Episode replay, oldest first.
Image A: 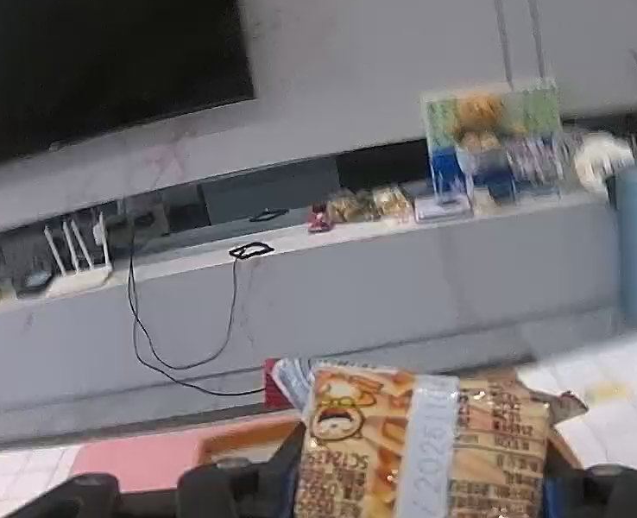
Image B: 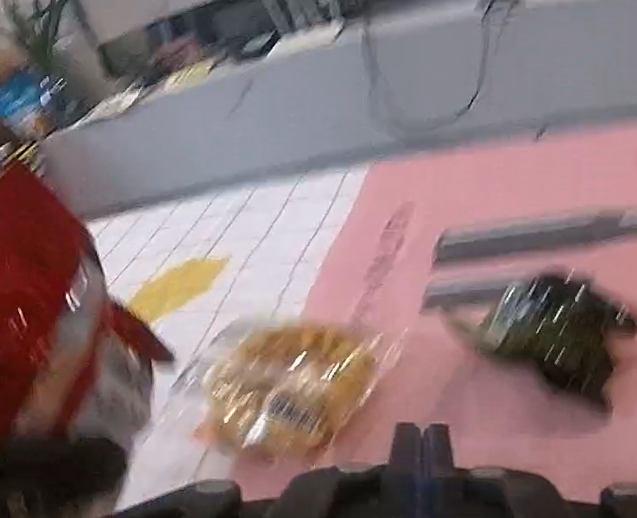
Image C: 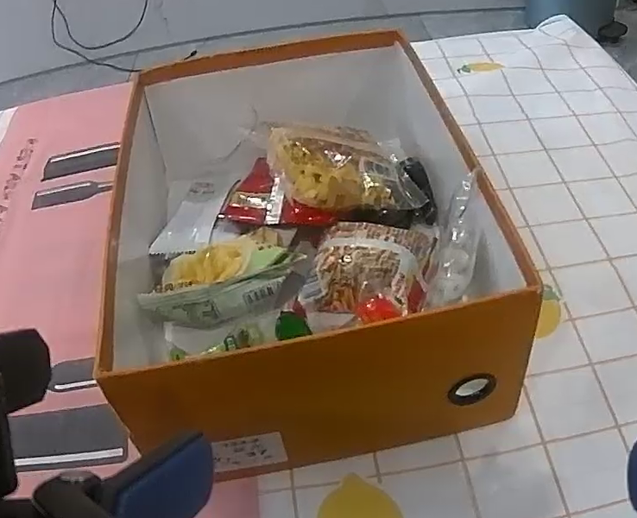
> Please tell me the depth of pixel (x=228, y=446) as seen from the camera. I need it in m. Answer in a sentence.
From the look of it, pixel (x=228, y=446) is 0.32 metres from the camera.
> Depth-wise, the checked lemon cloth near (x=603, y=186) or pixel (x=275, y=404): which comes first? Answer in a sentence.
The checked lemon cloth near (x=603, y=186) and pixel (x=275, y=404) differ in depth, and the closer of them is pixel (x=275, y=404).
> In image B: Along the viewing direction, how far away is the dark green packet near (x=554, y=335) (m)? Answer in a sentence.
Looking through the camera, the dark green packet near (x=554, y=335) is about 0.28 metres away.
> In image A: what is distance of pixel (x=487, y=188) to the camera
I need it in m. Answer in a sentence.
Measured from the camera, pixel (x=487, y=188) is 1.63 metres away.
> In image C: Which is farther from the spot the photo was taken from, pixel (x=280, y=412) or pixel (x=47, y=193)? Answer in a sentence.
As for pixel (x=280, y=412) and pixel (x=47, y=193), the farther away is pixel (x=47, y=193).
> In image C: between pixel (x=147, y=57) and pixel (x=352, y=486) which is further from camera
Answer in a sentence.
Of the pair pixel (x=147, y=57) and pixel (x=352, y=486), the one farther out is pixel (x=147, y=57).
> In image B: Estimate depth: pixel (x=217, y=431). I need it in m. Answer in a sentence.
Relative to the camera, pixel (x=217, y=431) sits at a depth of 0.32 metres.
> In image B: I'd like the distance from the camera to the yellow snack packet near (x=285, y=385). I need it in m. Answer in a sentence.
The depth of the yellow snack packet near (x=285, y=385) is 0.31 metres.
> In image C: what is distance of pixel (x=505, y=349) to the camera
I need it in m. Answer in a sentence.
Pixel (x=505, y=349) lies at roughly 0.30 metres from the camera.
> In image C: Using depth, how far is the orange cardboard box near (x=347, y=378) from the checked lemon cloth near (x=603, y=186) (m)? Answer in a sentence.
The distance separating the orange cardboard box near (x=347, y=378) and the checked lemon cloth near (x=603, y=186) is roughly 0.32 metres.
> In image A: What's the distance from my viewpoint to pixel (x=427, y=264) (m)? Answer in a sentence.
Relative to the camera, pixel (x=427, y=264) sits at a depth of 1.61 metres.
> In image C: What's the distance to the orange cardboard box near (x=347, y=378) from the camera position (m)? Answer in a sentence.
Along the camera's viewing axis, the orange cardboard box near (x=347, y=378) is 0.30 metres out.
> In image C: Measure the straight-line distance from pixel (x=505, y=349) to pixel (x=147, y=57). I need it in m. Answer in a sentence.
A string stretched from pixel (x=505, y=349) to pixel (x=147, y=57) would measure 1.58 metres.
